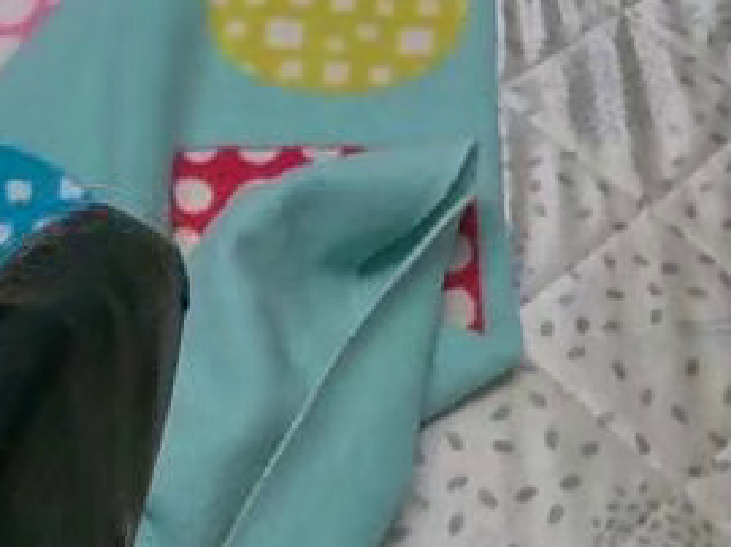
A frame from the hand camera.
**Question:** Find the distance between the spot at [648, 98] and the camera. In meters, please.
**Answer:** Approx. 0.54 meters.

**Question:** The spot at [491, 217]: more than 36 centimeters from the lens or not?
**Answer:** Yes.

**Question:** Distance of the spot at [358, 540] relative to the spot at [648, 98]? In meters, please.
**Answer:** Approx. 0.28 meters.

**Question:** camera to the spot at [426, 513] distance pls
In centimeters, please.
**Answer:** Approx. 42 centimeters.

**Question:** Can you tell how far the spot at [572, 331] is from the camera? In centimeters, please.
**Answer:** Approx. 47 centimeters.

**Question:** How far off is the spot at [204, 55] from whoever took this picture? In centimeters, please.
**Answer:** Approx. 54 centimeters.

